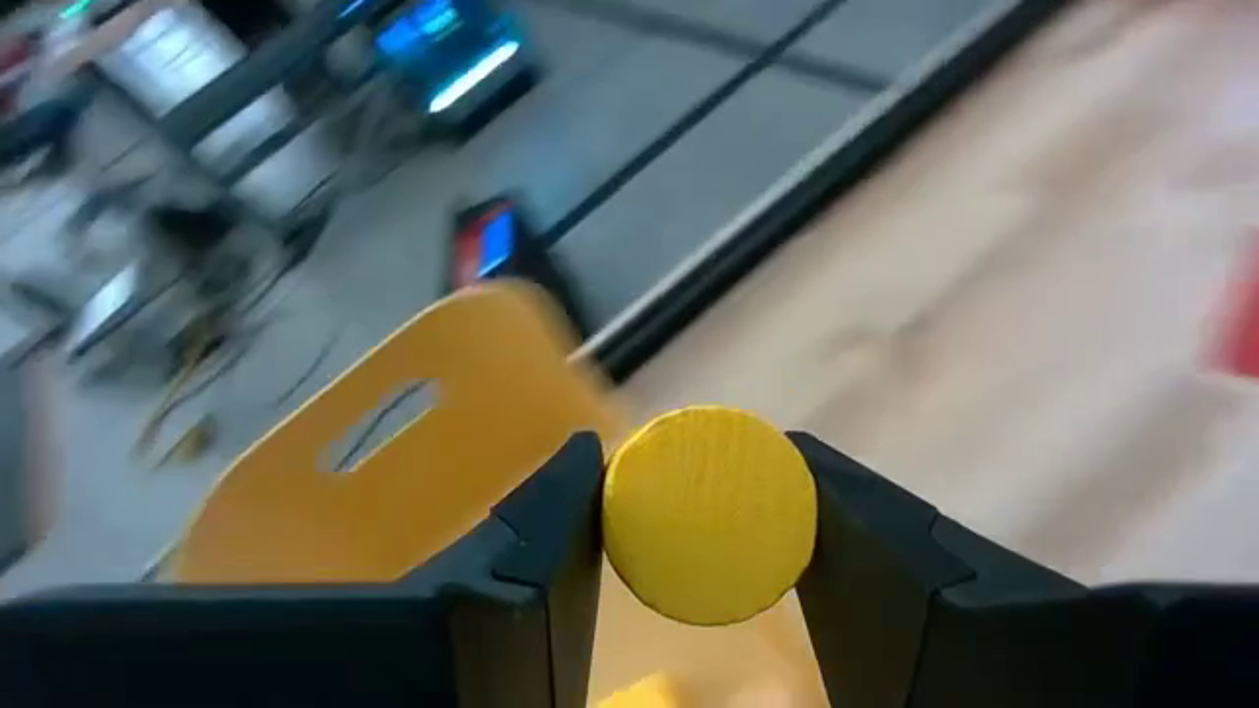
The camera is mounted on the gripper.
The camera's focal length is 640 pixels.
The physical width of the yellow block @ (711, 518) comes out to 2.9 cm.
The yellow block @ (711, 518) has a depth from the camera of 8.5 cm.
